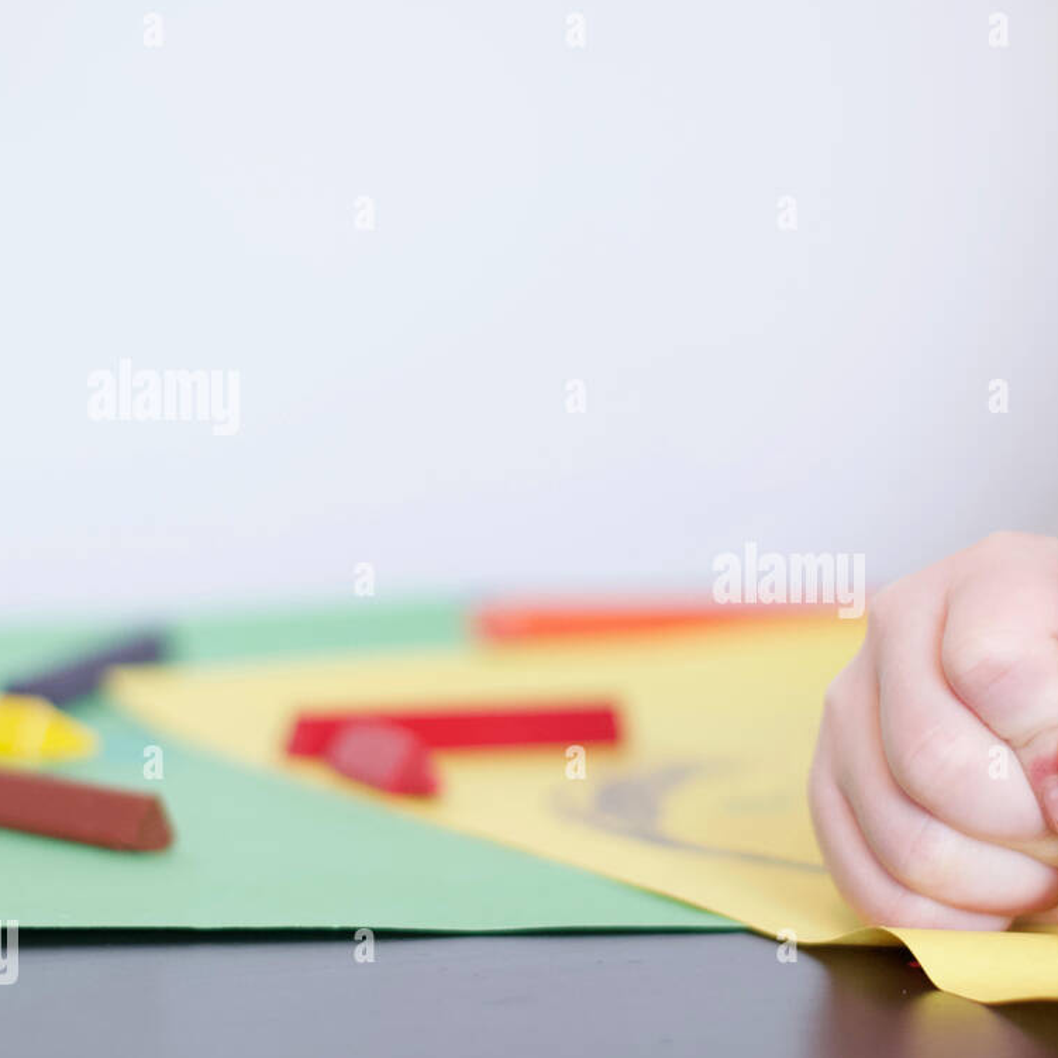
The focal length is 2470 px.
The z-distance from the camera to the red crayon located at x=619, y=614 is 54.8 cm.
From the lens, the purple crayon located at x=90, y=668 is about 46.0 cm away.
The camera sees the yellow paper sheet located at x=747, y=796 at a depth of 37.0 cm.
